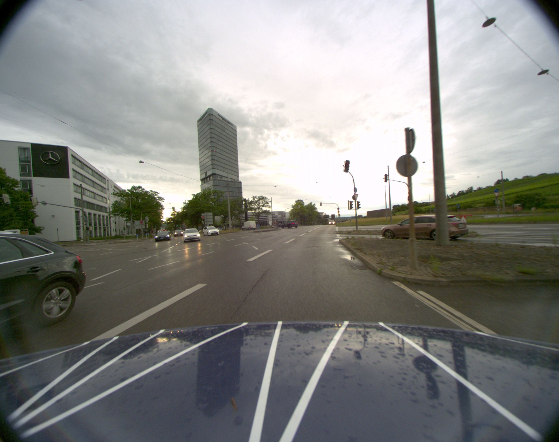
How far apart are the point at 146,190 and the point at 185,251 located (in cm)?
5685

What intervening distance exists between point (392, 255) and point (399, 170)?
351 cm

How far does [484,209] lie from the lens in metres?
67.1

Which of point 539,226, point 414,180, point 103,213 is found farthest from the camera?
point 103,213

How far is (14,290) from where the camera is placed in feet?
8.97

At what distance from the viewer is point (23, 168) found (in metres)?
42.4

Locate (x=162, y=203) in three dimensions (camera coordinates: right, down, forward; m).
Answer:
(-40.95, -6.83, 68.21)

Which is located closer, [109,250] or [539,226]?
[539,226]

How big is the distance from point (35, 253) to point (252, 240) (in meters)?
15.2

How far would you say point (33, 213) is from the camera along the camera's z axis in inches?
1459

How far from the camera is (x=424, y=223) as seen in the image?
36.1 ft

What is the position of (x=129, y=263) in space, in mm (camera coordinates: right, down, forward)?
(-7631, 2009, 9905)

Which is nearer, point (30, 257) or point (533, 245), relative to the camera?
point (30, 257)

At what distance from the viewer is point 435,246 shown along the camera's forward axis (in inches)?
333

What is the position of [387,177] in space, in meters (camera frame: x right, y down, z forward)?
(13.41, -5.74, 24.71)

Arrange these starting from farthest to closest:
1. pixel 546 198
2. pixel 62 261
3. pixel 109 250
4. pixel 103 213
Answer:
pixel 103 213
pixel 546 198
pixel 109 250
pixel 62 261

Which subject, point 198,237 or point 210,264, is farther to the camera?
point 198,237

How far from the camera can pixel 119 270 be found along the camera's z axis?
26.8ft

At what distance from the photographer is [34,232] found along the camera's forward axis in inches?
1501

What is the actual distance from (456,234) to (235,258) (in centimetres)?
1081

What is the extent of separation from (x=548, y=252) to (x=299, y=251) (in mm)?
8370

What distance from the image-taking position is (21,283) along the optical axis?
280 cm

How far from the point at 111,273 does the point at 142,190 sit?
61.8 meters
